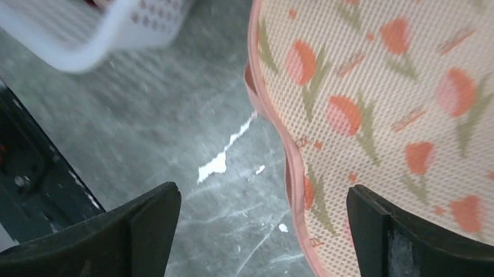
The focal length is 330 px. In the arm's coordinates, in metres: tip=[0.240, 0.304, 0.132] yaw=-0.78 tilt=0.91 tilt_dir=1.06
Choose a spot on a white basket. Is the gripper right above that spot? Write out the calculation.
White basket: at (69, 33)
Going straight down, the gripper lands at: (305, 177)
Gap right in the picture ≈ -0.169 m
Gap up in the picture ≈ 0.104 m
Picture right, in the arm's axes = (cos(yaw), sin(yaw)) = (cos(-0.78), sin(-0.78)) = (0.711, -0.703)
Picture up, in the arm's axes = (-sin(yaw), cos(yaw)) = (0.703, 0.711)
Move = gap right × picture right + gap up × picture up = -0.169 × (0.711, -0.703) + 0.104 × (0.703, 0.711) = (-0.047, 0.193) m
Target = tip + move = (0.240, 0.304) + (-0.047, 0.193) = (0.193, 0.497) m
Length of the move = √((-0.047)² + 0.193²) = 0.199 m
Lined up (within 0.02 m)? 0.199 ≥ 0.02, so no
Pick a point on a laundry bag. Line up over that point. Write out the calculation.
Laundry bag: at (418, 94)
Going straight down, the gripper lands at: (305, 177)
Gap right in the picture ≈ 0.070 m
Gap up in the picture ≈ 0.053 m
Picture right, in the arm's axes = (cos(yaw), sin(yaw)) = (cos(-0.78), sin(-0.78)) = (0.711, -0.703)
Picture up, in the arm's axes = (-sin(yaw), cos(yaw)) = (0.703, 0.711)
Move = gap right × picture right + gap up × picture up = 0.070 × (0.711, -0.703) + 0.053 × (0.703, 0.711) = (0.087, -0.012) m
Target = tip + move = (0.240, 0.304) + (0.087, -0.012) = (0.327, 0.292) m
Length of the move = √(0.087² + (-0.012)²) = 0.088 m
Lined up before moving (within 0.02 m)? 0.088 ≥ 0.02, so no
